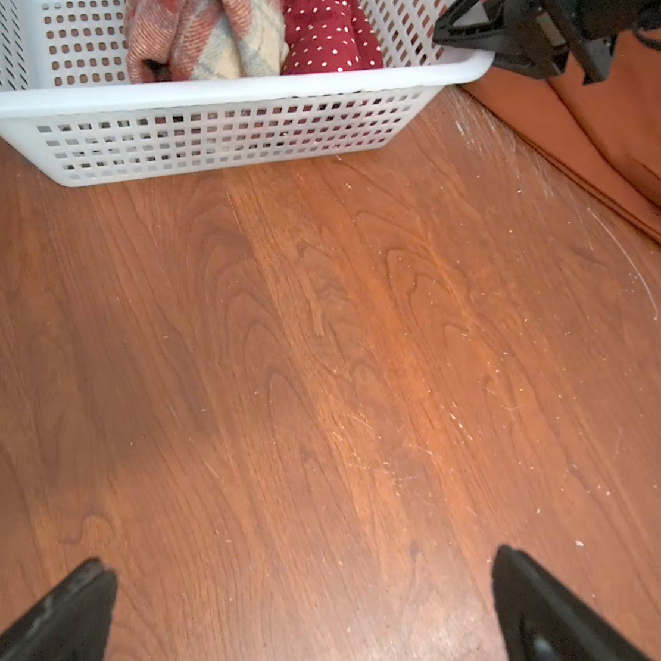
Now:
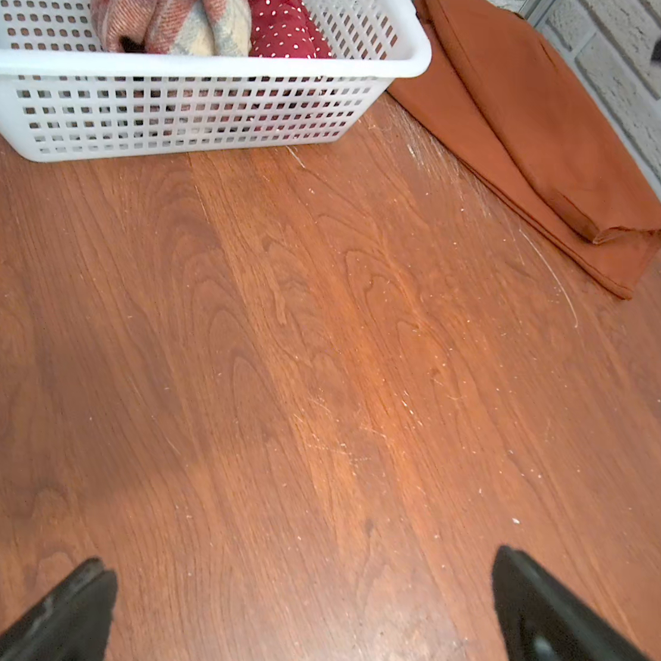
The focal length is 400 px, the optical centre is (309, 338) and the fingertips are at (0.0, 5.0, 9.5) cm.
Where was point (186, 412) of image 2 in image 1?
[223, 434]
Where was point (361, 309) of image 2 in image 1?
[404, 314]
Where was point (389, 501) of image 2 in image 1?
[436, 523]
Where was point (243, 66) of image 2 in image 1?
[271, 87]
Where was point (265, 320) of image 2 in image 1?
[302, 332]
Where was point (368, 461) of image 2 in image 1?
[413, 480]
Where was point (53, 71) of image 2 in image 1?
[74, 108]
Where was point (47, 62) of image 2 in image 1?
[69, 100]
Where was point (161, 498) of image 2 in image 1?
[201, 523]
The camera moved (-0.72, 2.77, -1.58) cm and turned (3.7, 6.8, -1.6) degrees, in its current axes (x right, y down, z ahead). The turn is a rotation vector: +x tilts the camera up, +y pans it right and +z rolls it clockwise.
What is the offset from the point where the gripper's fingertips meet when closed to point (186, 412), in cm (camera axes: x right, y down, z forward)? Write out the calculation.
In image 1: (223, 434)
Lens distortion: small
Without the rotation = (223, 434) rotated by (-3.7, -6.8, 1.6) degrees = (166, 462)
Disparity in y = 462 - 412 = 50 px
Pixels from centre = 462 - 338 = 124 px
Depth = (focal length * move down - pixels from centre * move ahead) / disparity = (400 * 2.77 - 124 * (-1.58)) / 50 = (1108 - (-195.92)) / 50 = 1303.92 / 50 = 26.1 cm
Right of the camera ≈ -8.0 cm
Down from the camera ≈ 4.5 cm
Offset = (right, down, depth) - fingertips = (-8.0, 4.5, 26.1) - (0.0, 5.0, 9.5) = (-8.0, -0.5, 16.6) cm
Would the fingertips close on that exact spot? no
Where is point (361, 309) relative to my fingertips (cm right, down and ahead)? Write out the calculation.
In image 1: (404, 314)
Lens distortion: small
Without the rotation = (404, 314) rotated by (-3.7, -6.8, 1.6) degrees = (355, 342)
Disparity in y = 342 - 309 = 33 px
Pixels from centre = 342 - 338 = 4 px
Depth = (focal length * move down - pixels from centre * move ahead) / disparity = (400 * 2.77 - 4 * (-1.58)) / 33 = (1108 - (-6.32)) / 33 = 1114.32 / 33 = 33.8 cm
Right of the camera ≈ 4.5 cm
Down from the camera ≈ -2.3 cm
Offset = (right, down, depth) - fingertips = (4.5, -2.3, 33.8) - (0.0, 5.0, 9.5) = (4.5, -7.3, 24.3) cm
Would the fingertips close on that exact spot? no
